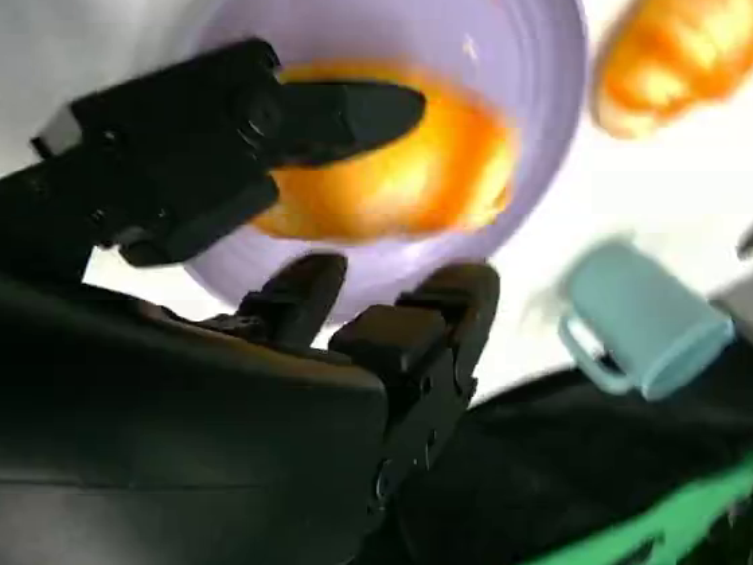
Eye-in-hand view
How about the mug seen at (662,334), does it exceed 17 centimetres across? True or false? False
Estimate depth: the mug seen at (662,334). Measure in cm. 33.7 centimetres
